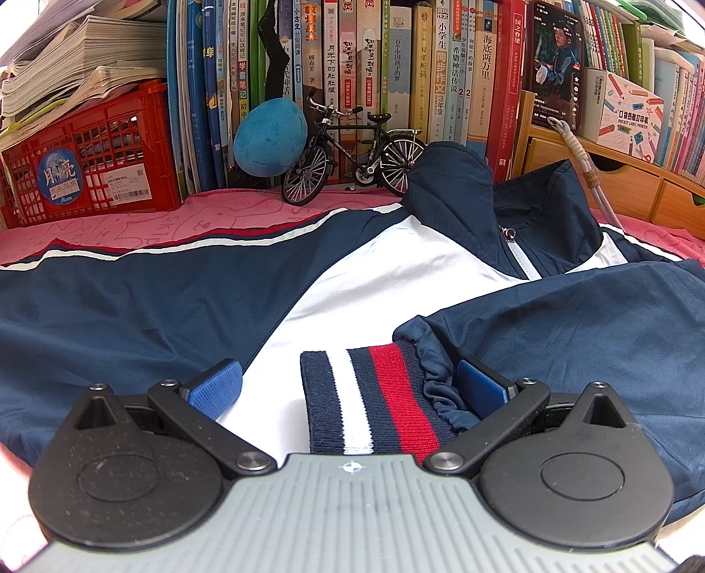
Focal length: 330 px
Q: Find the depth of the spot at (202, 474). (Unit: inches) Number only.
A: 2.0
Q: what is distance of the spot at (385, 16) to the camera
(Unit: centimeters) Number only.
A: 24.4
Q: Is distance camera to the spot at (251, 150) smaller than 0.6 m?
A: Yes.
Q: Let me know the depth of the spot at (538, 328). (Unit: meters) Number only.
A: 0.151
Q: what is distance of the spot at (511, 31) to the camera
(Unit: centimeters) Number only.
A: 21.7
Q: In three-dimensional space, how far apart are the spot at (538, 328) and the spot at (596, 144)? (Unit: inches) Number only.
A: 11.3
